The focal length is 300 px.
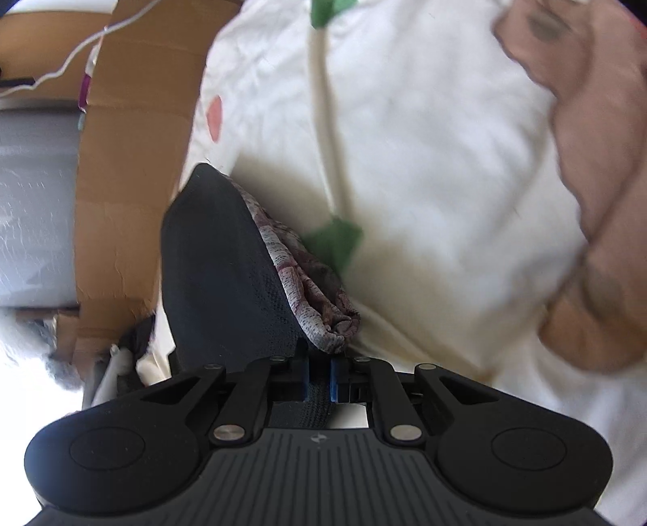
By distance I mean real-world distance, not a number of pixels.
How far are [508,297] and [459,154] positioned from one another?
2.73 inches

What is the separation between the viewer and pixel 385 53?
0.147 metres

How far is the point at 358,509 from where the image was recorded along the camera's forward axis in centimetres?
3.7

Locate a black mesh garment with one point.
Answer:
(218,259)

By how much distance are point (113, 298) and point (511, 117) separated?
0.842 metres

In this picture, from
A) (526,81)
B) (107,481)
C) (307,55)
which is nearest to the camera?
(107,481)

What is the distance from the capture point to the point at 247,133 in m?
0.277

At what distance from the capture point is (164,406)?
6.1cm

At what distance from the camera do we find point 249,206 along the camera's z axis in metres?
0.173

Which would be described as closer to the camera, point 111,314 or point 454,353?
point 454,353

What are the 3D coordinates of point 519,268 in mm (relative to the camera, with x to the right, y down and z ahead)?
(85, -4, 109)

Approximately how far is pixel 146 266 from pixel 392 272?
0.665 m

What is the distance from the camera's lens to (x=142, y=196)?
50.6 centimetres

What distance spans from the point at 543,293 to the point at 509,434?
7.6 centimetres

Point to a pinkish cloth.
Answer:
(598, 182)

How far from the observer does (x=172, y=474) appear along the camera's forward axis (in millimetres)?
41

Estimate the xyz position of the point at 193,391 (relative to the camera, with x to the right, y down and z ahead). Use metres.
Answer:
(-0.034, 0.031, 0.071)

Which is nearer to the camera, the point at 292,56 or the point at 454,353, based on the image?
the point at 454,353

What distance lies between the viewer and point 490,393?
6.8cm
